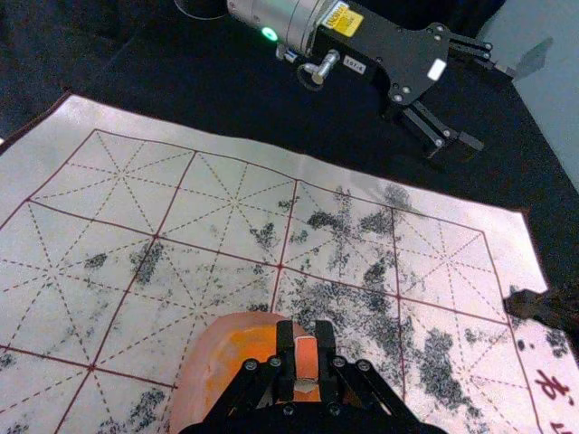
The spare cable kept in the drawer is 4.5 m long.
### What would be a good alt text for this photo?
A robot's wrist view of a gripper over a stained white practice cloth with a red grid, with another robot arm beyond it.

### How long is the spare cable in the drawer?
4.5 m

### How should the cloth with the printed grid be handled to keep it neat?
Lay it flat and avoid creasing it.

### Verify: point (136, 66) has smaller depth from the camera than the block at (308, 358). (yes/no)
No.

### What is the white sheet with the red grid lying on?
The white sheet is lying on a black cloth surface.

